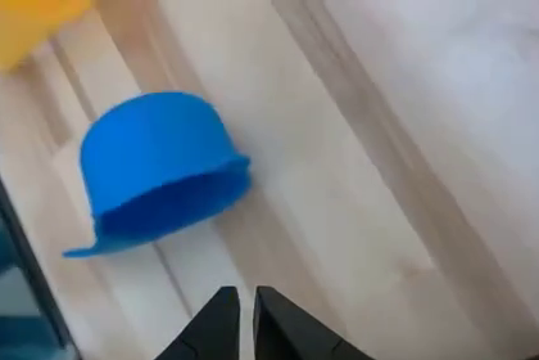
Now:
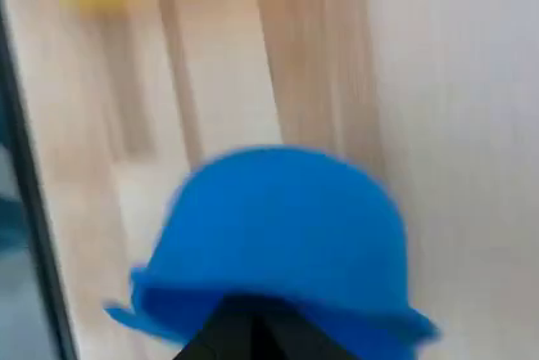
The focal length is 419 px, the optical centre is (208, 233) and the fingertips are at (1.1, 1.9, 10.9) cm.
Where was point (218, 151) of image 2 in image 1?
[105, 110]
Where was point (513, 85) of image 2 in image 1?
out of view
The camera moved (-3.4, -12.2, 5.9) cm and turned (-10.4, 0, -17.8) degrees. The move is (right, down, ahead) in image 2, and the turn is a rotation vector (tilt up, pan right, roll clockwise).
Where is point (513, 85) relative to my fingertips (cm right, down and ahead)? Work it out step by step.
In image 1: out of view, so can't triangulate
Depth ~ 12.9 cm
Right of the camera = (x - centre x) * depth / focal length = (513 - 208) * 12.9 / 419 = 9.4 cm
Down from the camera = (y - centre y) * depth / focal length = (85 - 233) * 12.9 / 419 = -4.6 cm
Offset = (right, down, depth) - fingertips = (9.4, -4.6, 12.9) - (1.1, 1.9, 10.9) = (8.3, -6.5, 2.0) cm
Would the fingertips close on that exact spot? no
